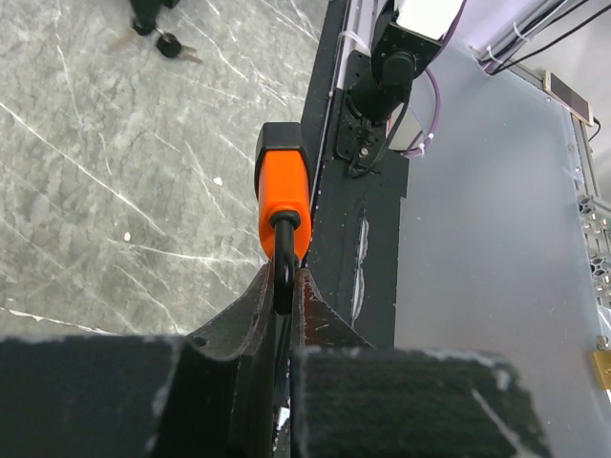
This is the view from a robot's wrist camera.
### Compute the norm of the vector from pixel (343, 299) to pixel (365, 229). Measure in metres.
0.091 metres

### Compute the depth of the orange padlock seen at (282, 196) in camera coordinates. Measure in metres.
0.129 metres

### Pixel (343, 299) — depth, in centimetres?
40.2 centimetres

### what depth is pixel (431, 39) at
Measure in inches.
14.7 inches

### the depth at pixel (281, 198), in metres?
0.129 metres

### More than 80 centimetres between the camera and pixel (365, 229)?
no

